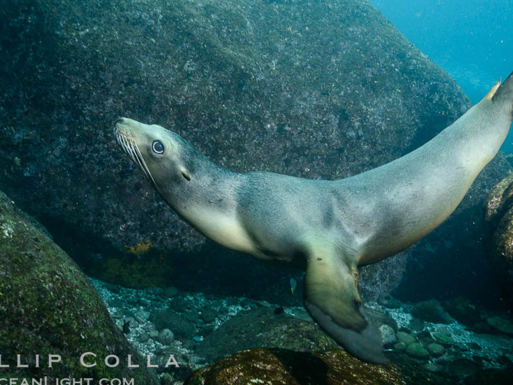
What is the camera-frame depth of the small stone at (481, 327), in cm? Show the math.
Edge pixels: (469, 328), (491, 328)
Real size parallel to the image plane ≈ 31.0 cm
Size in pixels = 491 - 469 = 22 px
Focal length ≈ 290 px
Depth = focal length * real size / size in pixels = 290 * 31.0 / 22 = 408.6 cm
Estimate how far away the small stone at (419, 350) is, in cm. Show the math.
Edge pixels: (405, 348), (430, 355)
Real size parallel to the image plane ≈ 31.8 cm
Size in pixels = sqrt((430 - 405)^2 + (355 - 348)^2) = 26 px
Depth = focal length * real size / size in pixels = 290 * 31.8 / 26 = 354.7 cm
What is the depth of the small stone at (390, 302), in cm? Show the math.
Edge pixels: (380, 297), (400, 307)
Real size parallel to the image plane ≈ 35.8 cm
Size in pixels = sqrt((400 - 380)^2 + (307 - 297)^2) = 22 px
Depth = focal length * real size / size in pixels = 290 * 35.8 / 22 = 471.9 cm
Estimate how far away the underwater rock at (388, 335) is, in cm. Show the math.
Edge pixels: (385, 324), (390, 346)
Real size parallel to the image plane ≈ 29.8 cm
Size in pixels = sqrt((390 - 385)^2 + (346 - 324)^2) = 23 px
Depth = focal length * real size / size in pixels = 290 * 29.8 / 23 = 375.7 cm
